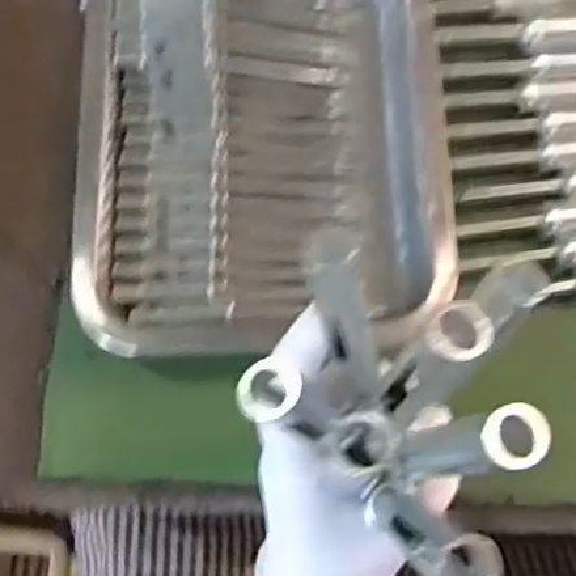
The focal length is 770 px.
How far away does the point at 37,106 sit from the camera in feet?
1.53

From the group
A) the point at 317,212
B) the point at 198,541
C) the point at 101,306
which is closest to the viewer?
the point at 101,306

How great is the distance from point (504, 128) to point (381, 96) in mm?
72

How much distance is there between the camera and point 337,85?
0.45 meters

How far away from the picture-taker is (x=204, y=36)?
1.428ft

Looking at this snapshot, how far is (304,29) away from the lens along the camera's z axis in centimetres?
45.6

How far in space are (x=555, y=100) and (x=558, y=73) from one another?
0.057ft

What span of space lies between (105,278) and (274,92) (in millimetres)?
149

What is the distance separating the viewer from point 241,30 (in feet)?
1.49

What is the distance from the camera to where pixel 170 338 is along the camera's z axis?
15.09 inches

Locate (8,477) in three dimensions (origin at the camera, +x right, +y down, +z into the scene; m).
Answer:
(-0.140, 0.095, 0.383)

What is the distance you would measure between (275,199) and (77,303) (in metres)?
0.12

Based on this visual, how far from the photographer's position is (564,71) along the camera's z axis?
0.44 m

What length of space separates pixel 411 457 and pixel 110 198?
213 millimetres

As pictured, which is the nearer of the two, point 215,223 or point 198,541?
point 215,223

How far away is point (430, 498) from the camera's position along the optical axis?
28.8 cm

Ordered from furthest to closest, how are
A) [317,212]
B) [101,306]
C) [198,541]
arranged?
1. [198,541]
2. [317,212]
3. [101,306]

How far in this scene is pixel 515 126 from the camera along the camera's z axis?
44.0cm

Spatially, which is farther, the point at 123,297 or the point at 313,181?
the point at 313,181

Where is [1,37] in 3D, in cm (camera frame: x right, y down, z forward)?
(-17.3, -15.1, 47.6)

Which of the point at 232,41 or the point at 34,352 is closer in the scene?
the point at 34,352

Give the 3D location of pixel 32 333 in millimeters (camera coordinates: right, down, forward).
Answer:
(-138, 25, 414)

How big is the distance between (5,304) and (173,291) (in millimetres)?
99
